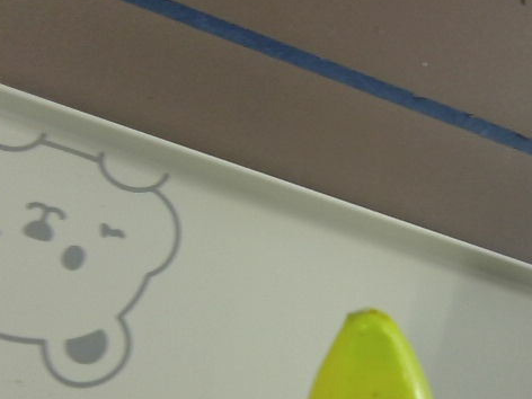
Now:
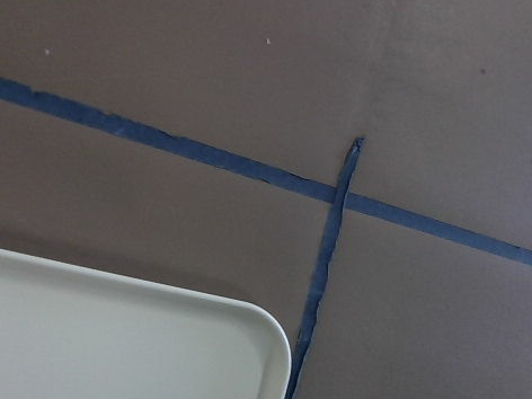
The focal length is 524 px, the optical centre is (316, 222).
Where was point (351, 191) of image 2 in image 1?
out of view
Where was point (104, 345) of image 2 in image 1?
[487, 333]
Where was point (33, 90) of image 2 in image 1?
[415, 96]
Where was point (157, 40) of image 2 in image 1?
[506, 54]
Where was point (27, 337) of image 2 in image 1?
[423, 319]
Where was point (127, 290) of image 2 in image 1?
[505, 279]
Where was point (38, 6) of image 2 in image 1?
[416, 27]
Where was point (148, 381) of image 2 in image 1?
[528, 375]
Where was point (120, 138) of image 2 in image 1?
[484, 138]
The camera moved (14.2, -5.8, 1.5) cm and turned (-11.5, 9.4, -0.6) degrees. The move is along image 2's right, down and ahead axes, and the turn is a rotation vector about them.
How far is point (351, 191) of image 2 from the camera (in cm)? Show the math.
Same point in image 1: out of view, so can't triangulate
Depth ≈ 31.1 cm
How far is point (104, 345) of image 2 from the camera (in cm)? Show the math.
Same point in image 1: (487, 333)
Lens distortion: small
Without the rotation = (487, 333) rotated by (11.5, -9.4, 0.6) degrees = (393, 225)
Parallax in x = 393 - 104 = 289 px
Pixels from centre = 393 - 316 = 77 px
Depth = (focal length × move right - pixels from centre × move ahead) / parallax = (524 × 14.2 - 77 × 1.5) / 289 = (7440.8 - 115.5) / 289 = 7325.3 / 289 = 25.3 cm
